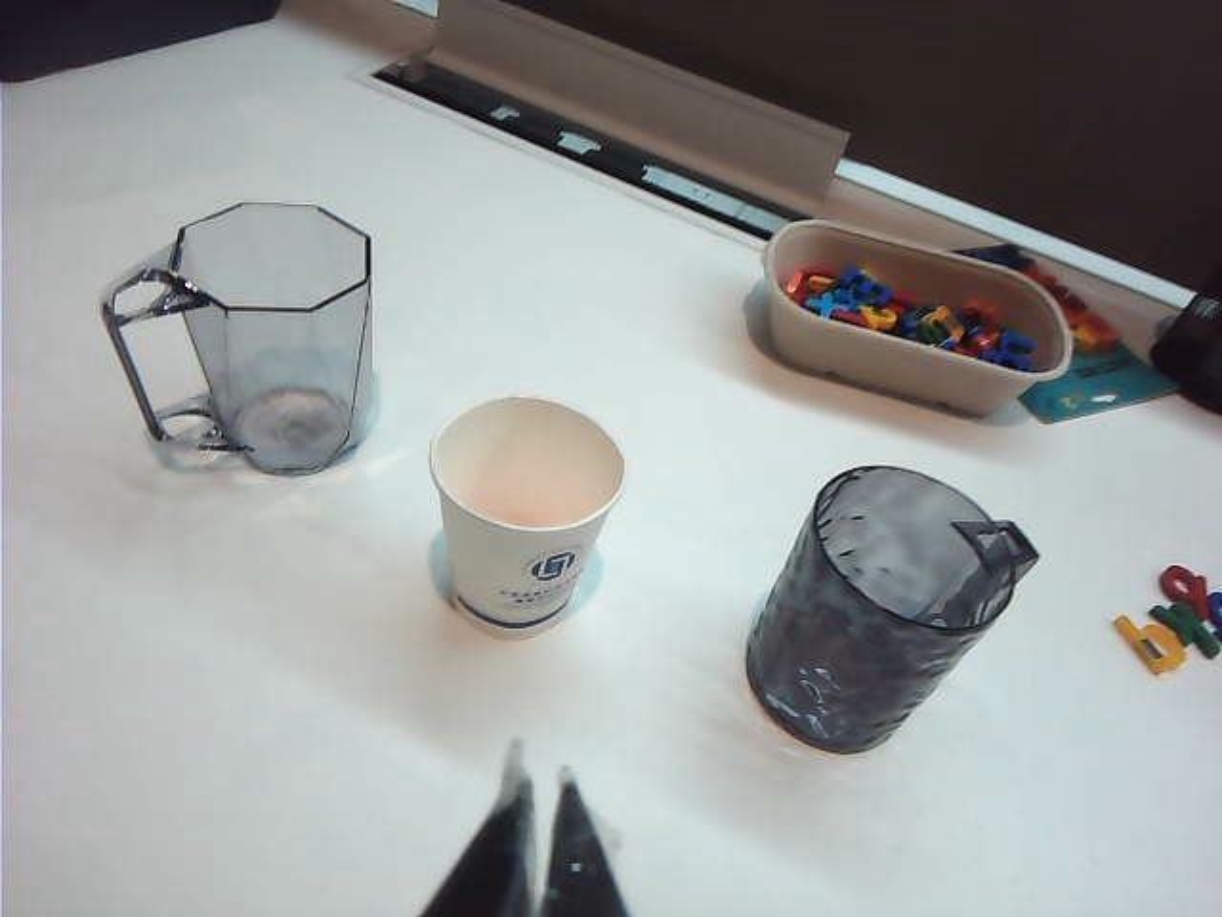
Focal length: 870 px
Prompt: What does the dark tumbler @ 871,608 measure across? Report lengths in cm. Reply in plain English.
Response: My estimate is 6.9 cm.

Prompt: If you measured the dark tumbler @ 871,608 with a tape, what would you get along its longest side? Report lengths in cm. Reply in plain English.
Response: around 12.0 cm

